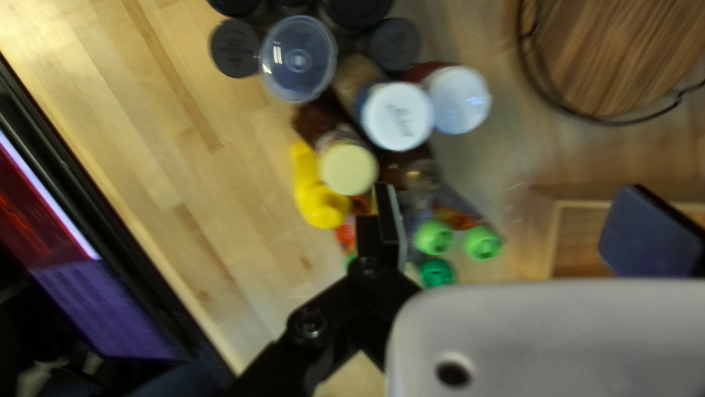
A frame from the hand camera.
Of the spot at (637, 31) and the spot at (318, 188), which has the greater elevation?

the spot at (318, 188)

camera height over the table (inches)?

17.3 inches

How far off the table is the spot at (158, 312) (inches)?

0.7 inches

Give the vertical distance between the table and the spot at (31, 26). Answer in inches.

0.0 inches

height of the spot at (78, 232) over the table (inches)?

0.6 inches

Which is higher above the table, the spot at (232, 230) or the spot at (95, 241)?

the spot at (95, 241)

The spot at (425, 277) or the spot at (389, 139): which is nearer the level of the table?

the spot at (425, 277)

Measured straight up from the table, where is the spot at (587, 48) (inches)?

1.0 inches

